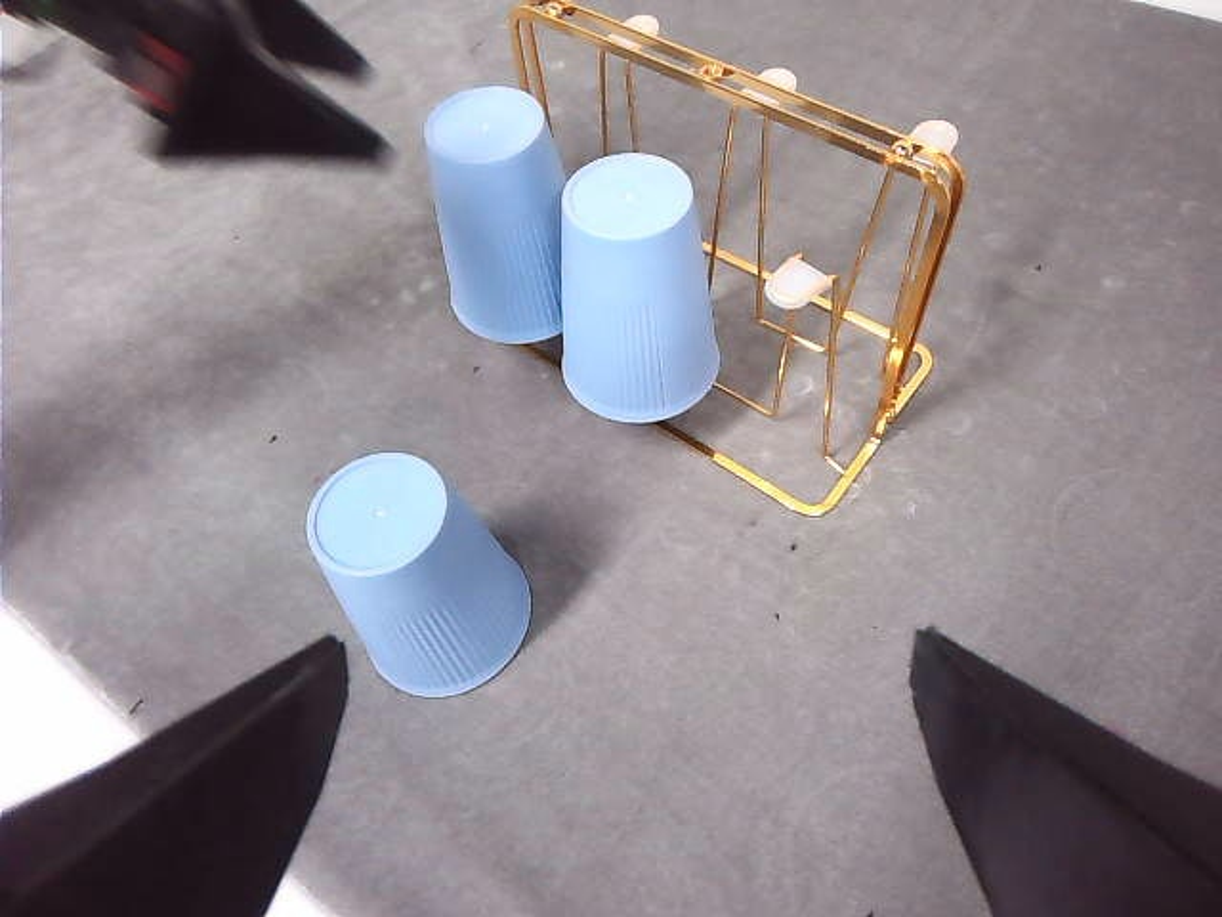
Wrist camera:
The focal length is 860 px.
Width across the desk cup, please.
6.7 centimetres
